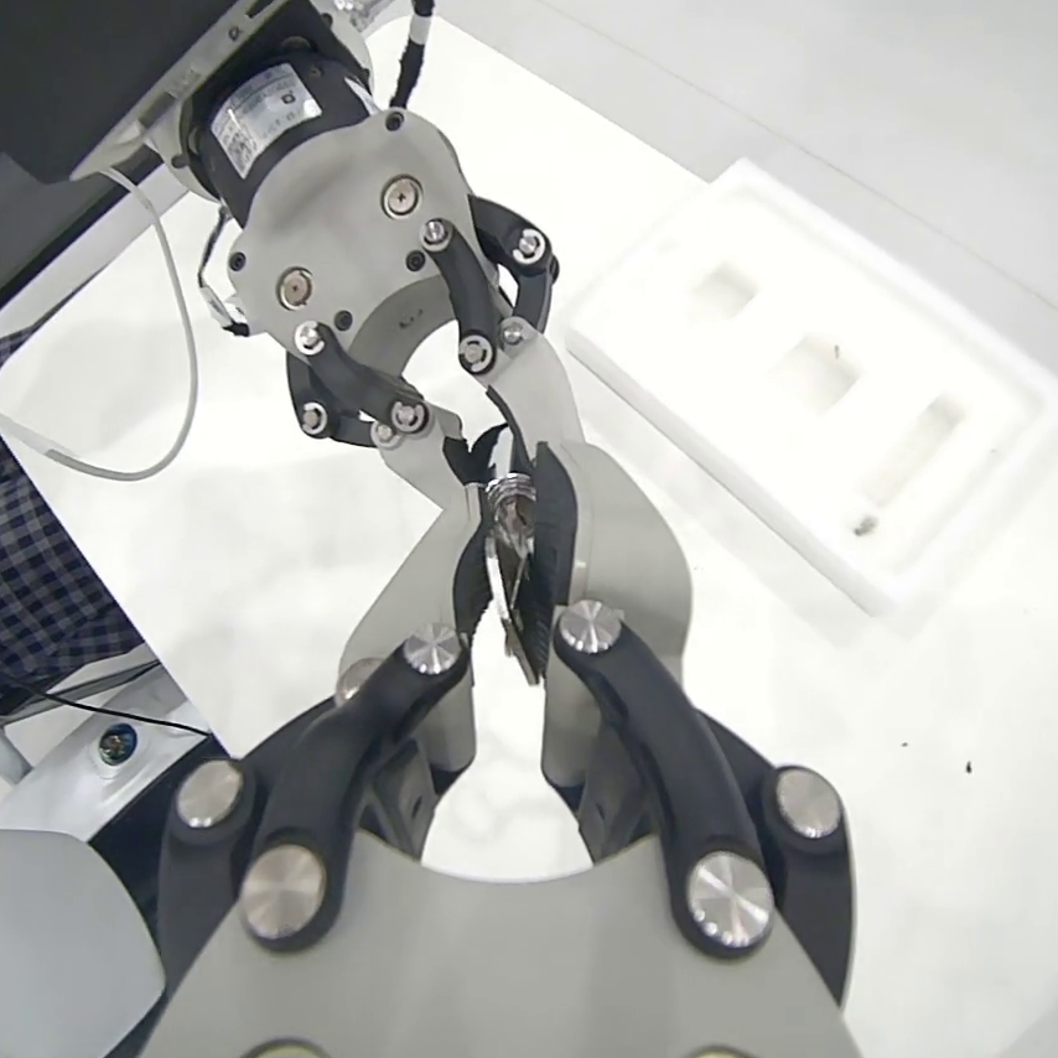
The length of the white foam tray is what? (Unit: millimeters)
313 mm

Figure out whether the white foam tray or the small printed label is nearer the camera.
the small printed label

